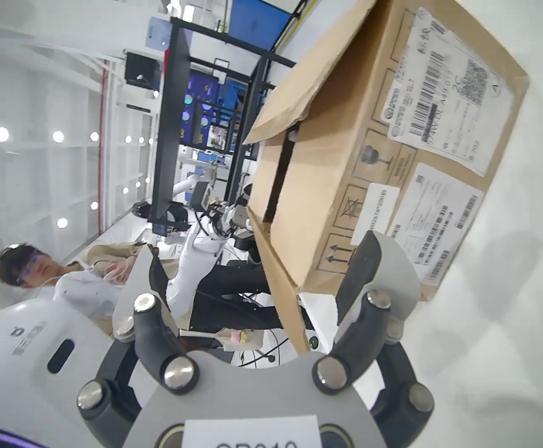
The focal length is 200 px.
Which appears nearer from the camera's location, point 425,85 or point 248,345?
point 425,85

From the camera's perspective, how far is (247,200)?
1.629 feet

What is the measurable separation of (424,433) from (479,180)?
256 millimetres

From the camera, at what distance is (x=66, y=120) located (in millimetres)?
3820

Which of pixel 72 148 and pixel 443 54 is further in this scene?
pixel 72 148

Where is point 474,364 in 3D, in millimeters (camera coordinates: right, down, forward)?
(188, 127, 163)

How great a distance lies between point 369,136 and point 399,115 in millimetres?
26

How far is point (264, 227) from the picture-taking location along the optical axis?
1.049 feet

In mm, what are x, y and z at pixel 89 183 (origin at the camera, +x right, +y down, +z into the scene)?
(-4246, -935, 4814)

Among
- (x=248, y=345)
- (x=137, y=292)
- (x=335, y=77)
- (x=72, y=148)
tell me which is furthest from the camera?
(x=72, y=148)

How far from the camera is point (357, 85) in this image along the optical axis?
135 millimetres

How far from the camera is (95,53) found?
2801 mm

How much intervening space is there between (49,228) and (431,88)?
228.51 inches

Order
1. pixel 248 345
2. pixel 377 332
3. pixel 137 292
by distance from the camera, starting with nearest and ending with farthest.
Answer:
pixel 377 332
pixel 137 292
pixel 248 345

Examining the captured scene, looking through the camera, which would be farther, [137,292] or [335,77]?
[335,77]

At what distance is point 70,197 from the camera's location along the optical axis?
4336mm

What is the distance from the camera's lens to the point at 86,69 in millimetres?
3886

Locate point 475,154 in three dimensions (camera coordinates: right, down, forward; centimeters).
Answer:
(17.6, -5.6, 15.6)

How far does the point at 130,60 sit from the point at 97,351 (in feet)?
13.358

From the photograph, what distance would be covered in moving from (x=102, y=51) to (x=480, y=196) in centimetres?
451.1

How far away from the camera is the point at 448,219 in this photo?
17.6 cm

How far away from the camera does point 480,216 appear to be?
179mm

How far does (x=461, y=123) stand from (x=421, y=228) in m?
0.088
